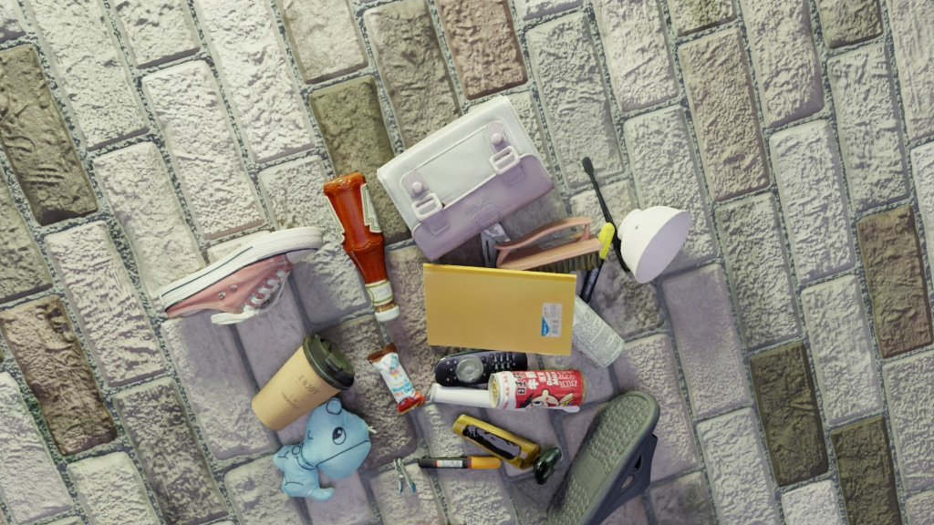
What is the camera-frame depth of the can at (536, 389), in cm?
120.1
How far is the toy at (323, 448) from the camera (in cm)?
120.7
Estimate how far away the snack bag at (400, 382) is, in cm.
120.4
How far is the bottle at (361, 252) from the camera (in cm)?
114.2
